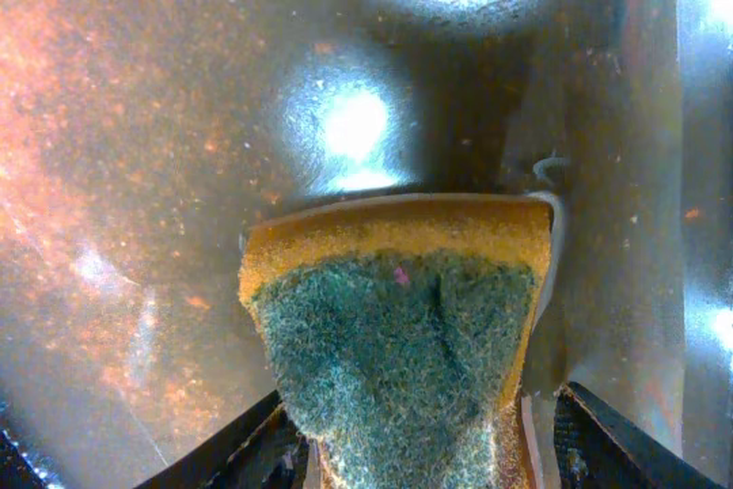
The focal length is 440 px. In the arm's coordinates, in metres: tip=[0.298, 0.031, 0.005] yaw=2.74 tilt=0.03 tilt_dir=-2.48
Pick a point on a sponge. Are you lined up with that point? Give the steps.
Sponge: at (390, 287)
Going straight down, the gripper lands at: (429, 404)
Error right in the picture ≈ -0.006 m
Error up in the picture ≈ 0.034 m
Picture right, in the arm's axes = (cos(yaw), sin(yaw)) = (cos(2.74), sin(2.74)) = (-0.920, 0.391)
Picture up, in the arm's axes = (-sin(yaw), cos(yaw)) = (-0.391, -0.920)
Move = error right × picture right + error up × picture up = -0.006 × (-0.920, 0.391) + 0.034 × (-0.391, -0.920) = (-0.008, -0.034) m
Goal = tip + move = (0.298, 0.031) + (-0.008, -0.034) = (0.290, -0.003) m
Length of the move = √((-0.008)² + (-0.034)²) = 0.035 m
Lined up (within 0.02 m)? 0.035 ≥ 0.02, so no
